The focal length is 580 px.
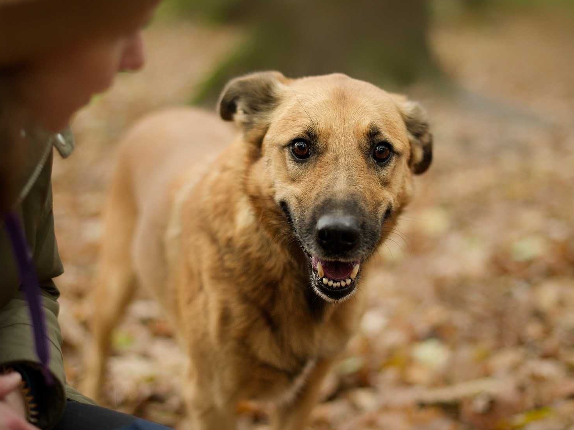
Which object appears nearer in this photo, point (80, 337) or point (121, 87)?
point (80, 337)

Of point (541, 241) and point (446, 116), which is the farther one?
point (446, 116)

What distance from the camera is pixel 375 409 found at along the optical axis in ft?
10.0

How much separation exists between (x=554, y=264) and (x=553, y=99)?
5.50 m

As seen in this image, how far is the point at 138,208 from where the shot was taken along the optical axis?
134 inches

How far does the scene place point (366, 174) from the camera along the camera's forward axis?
2199 millimetres

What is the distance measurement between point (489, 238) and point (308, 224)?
10.4 ft

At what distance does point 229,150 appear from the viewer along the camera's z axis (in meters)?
2.56

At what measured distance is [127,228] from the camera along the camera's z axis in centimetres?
349

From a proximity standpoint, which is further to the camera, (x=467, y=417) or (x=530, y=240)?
(x=530, y=240)

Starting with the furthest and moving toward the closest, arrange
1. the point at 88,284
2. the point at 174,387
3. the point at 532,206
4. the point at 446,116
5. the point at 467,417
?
the point at 446,116
the point at 532,206
the point at 88,284
the point at 174,387
the point at 467,417

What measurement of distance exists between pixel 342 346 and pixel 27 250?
5.05 feet

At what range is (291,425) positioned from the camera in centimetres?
252

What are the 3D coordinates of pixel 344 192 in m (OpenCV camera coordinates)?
(0.21, -0.08, 2.11)

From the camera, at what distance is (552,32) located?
13.8m

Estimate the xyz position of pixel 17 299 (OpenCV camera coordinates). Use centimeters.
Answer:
(-66, 21, 142)

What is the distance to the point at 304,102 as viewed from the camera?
2.31 meters

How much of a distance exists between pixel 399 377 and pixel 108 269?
1846 mm

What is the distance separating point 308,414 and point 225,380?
472mm

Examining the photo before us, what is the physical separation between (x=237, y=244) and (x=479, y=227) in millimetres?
3303

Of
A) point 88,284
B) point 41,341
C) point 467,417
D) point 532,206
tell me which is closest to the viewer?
point 41,341

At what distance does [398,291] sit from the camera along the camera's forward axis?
4.26 m

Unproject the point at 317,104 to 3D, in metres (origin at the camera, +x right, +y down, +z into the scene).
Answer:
(0.12, -0.43, 2.27)
